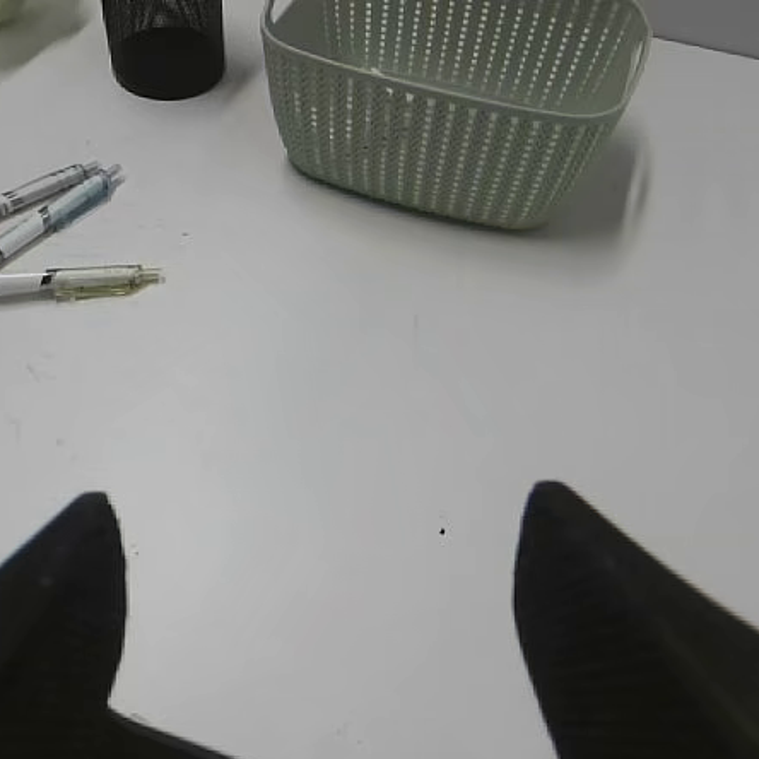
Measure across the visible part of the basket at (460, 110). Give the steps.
Real span ≈ 18.8 cm
Edges: (276, 114), (621, 114)
Apparent span = 621 - 276 = 345 px
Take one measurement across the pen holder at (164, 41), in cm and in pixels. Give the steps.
Real span ≈ 7.2 cm
Edges: (110, 50), (223, 50)
Apparent span = 223 - 110 = 113 px
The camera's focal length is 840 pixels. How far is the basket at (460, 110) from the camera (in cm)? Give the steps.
Distance from the camera = focal length × real span / apparent span = 840 × 18.8 / 345 = 45.8 cm
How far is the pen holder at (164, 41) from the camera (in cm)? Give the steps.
Distance from the camera = focal length × real span / apparent span = 840 × 7.2 / 113 = 53.5 cm
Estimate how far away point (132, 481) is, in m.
0.38
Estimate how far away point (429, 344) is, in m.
0.44
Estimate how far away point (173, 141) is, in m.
0.53
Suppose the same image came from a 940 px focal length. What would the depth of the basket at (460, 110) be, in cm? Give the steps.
Distance from the camera = focal length × real span / apparent span = 940 × 18.8 / 345 = 51.2 cm
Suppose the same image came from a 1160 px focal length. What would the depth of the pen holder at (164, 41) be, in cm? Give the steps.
Distance from the camera = focal length × real span / apparent span = 1160 × 7.2 / 113 = 73.9 cm
